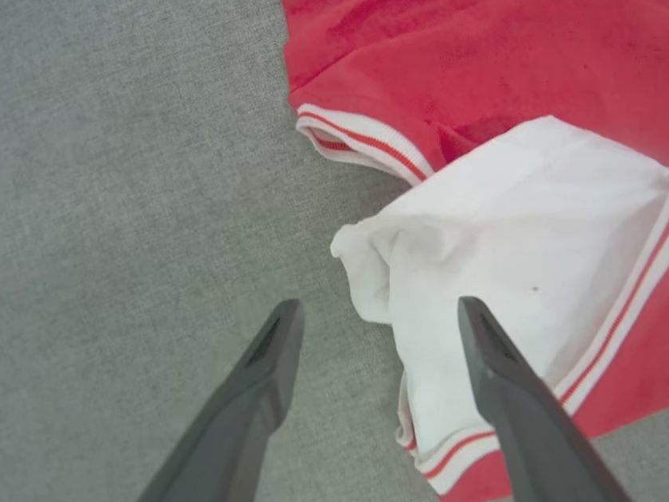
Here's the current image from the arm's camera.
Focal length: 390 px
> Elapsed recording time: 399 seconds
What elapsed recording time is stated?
399 seconds
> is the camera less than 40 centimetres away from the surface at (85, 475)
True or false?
true
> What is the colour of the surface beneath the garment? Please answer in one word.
Grey
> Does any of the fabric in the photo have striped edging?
Yes, some of the fabric has striped edging.
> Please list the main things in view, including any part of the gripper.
A red and white garment, a grey fabric surface and two gripper fingers.
